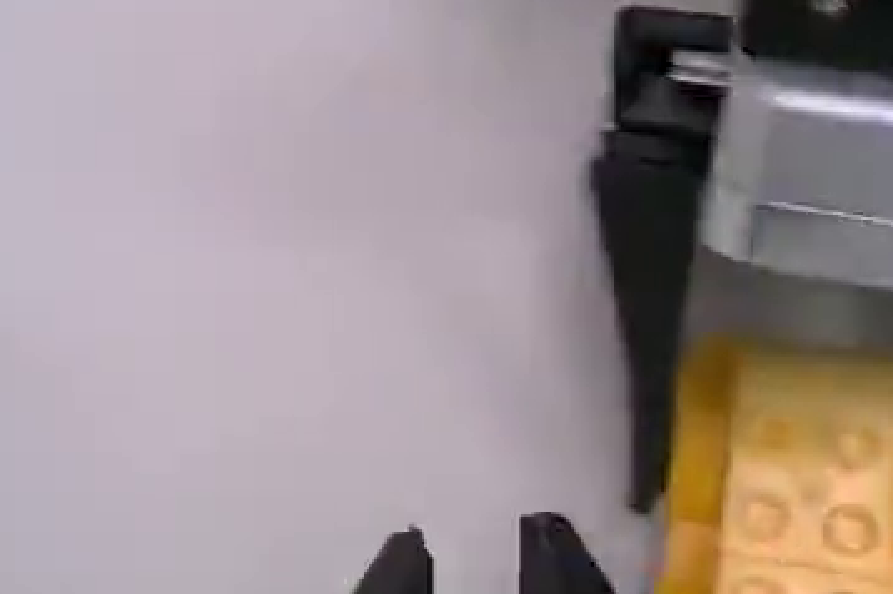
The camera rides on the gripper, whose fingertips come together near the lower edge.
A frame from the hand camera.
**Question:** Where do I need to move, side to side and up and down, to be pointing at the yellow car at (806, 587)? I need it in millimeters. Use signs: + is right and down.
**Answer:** (61, 68)

